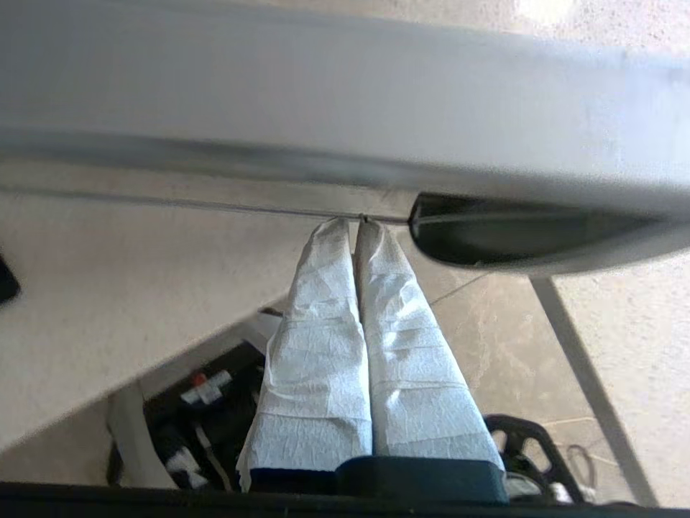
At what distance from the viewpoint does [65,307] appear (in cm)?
33.7

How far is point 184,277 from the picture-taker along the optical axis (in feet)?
1.171

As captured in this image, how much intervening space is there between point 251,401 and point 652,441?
715 millimetres

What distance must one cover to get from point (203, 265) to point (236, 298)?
37 mm

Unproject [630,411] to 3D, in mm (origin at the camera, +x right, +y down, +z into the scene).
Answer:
(261, 140, 445)

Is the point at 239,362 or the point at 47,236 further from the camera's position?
the point at 239,362

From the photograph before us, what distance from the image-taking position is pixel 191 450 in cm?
94.1

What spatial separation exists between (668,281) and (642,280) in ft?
0.091

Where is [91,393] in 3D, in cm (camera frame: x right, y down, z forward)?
(-19.9, 10.5, 34.7)

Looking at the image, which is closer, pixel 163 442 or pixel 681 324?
pixel 681 324

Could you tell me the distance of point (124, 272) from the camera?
34.6cm

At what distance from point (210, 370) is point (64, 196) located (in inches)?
26.66

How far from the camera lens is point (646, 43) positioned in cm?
42.5

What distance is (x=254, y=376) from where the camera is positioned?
0.965 m

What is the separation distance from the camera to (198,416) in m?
0.932

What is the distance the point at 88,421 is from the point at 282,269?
0.992m

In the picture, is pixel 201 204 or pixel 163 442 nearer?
pixel 201 204

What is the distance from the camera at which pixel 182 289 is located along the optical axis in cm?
35.7

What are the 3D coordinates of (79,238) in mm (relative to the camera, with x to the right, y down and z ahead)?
(-202, -16, 336)

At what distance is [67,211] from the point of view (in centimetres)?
33.3

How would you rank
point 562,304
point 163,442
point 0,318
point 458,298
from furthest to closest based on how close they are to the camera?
1. point 458,298
2. point 163,442
3. point 562,304
4. point 0,318

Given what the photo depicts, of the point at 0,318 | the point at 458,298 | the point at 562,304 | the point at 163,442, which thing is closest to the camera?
the point at 0,318

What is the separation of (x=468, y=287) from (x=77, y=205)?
1.057 metres
